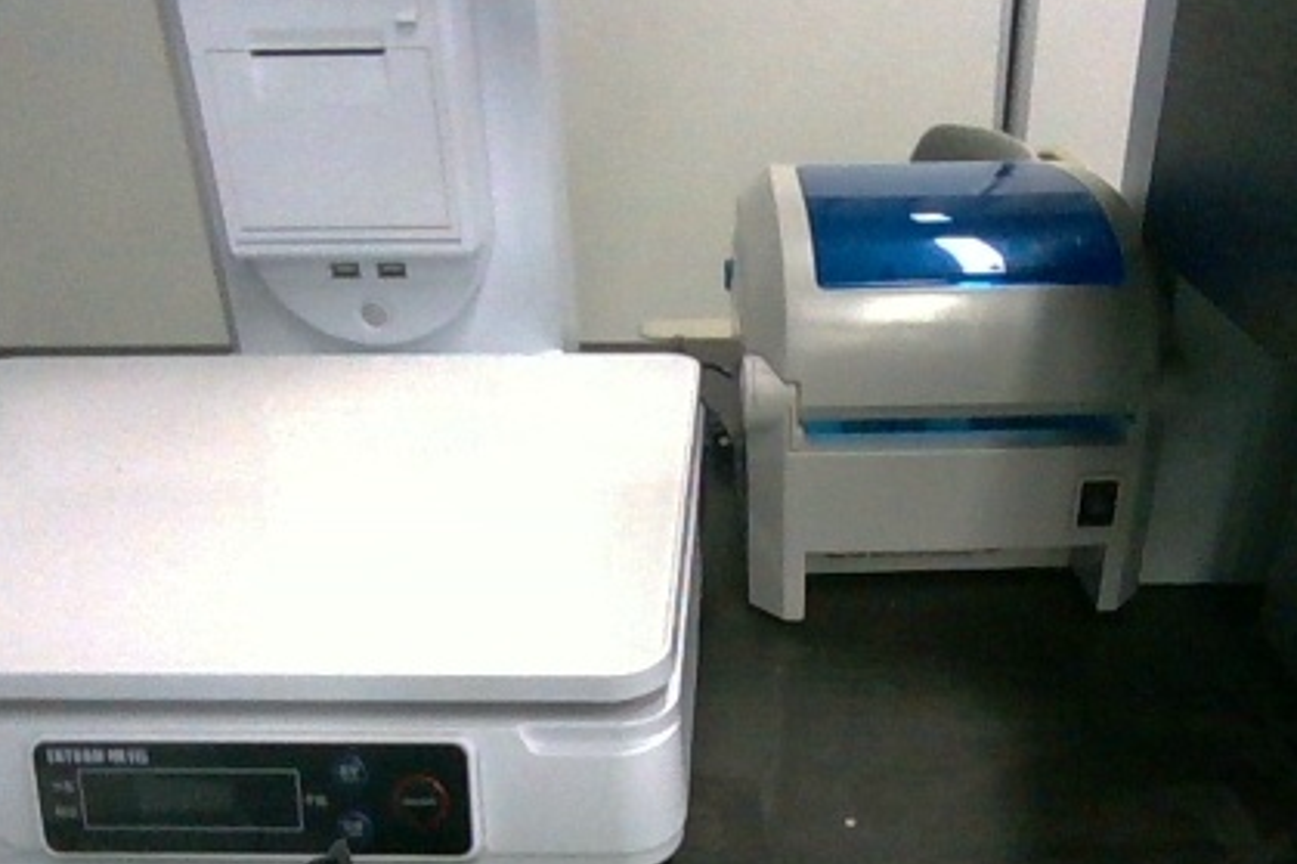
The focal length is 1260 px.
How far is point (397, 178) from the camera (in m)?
0.597
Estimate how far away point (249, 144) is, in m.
0.589
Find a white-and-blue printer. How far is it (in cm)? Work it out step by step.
Location: (945, 320)
Opposite edges: (741, 393), (1150, 381)
Span in pixels = sqrt((1150 - 741)**2 + (393 - 381)**2) = 409 px
Actual span ~ 16.4 cm
Distance from the camera = focal length * actual span / span in pixels = 1260 * 16.4 / 409 = 50.5 cm
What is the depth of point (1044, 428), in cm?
51.8
